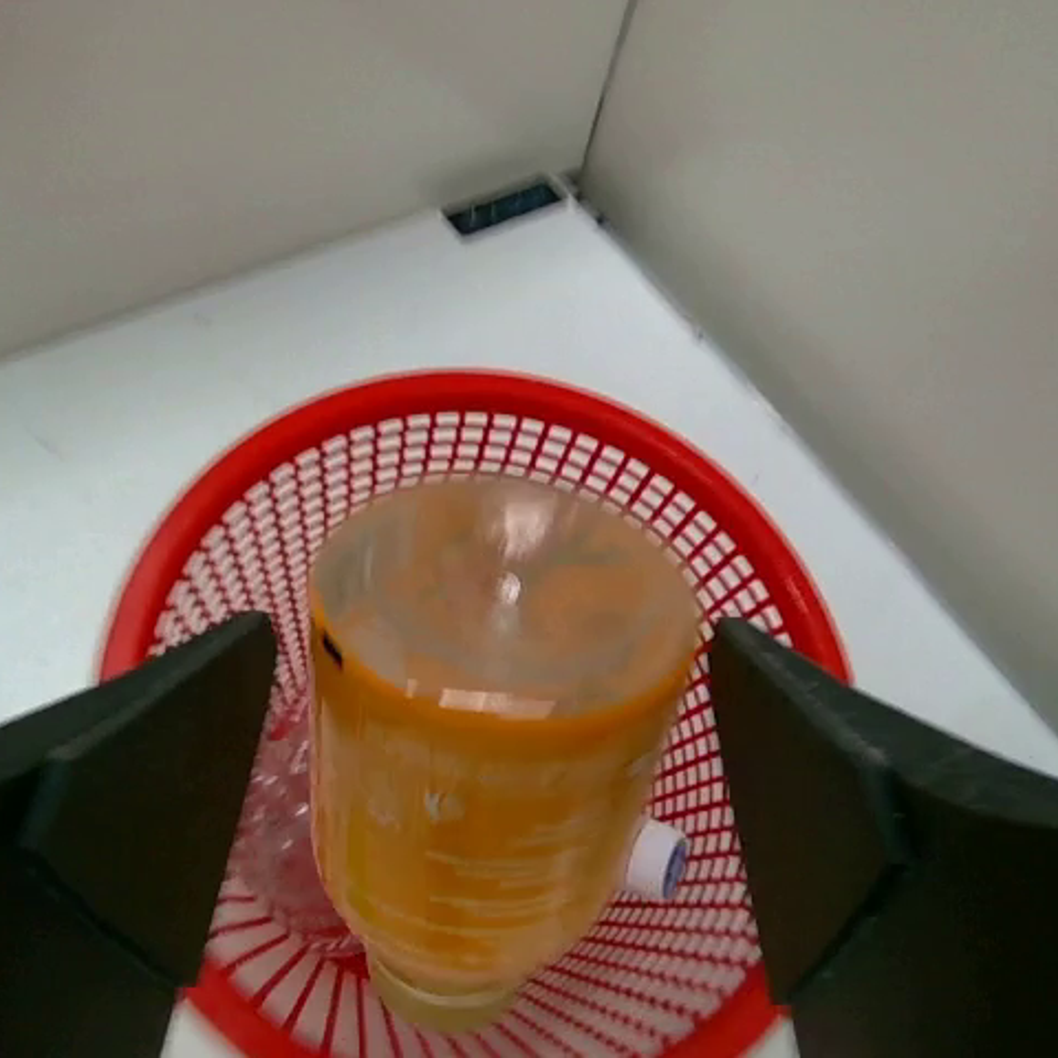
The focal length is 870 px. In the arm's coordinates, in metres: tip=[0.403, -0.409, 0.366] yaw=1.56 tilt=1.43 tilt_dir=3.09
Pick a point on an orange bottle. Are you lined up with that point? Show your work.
Orange bottle: at (470, 827)
Where the gripper would land if lowered vertically: (333, 901)
Offset right in the picture: about -0.001 m
Offset up in the picture: about -0.032 m, ignoring height (the point only appears above the landing spot because of the viewpoint)
Picture right, in the arm's axes = (cos(yaw), sin(yaw)) = (cos(1.56), sin(1.56)) = (0.011, 1.000)
Picture up, in the arm's axes = (-sin(yaw), cos(yaw)) = (-1.000, 0.011)
Move = offset right * picture right + offset up * picture up = -0.001 * (0.011, 1.000) + (-0.032) * (-1.000, 0.011) = (0.032, -0.001) m
Target = tip + move = (0.403, -0.409) + (0.032, -0.001) = (0.435, -0.410) m
Distance to move = sqrt(0.032^2 + (-0.001)^2) = 0.032 m
Lined up (within 0.02 m)? 0.032 >= 0.02, so no
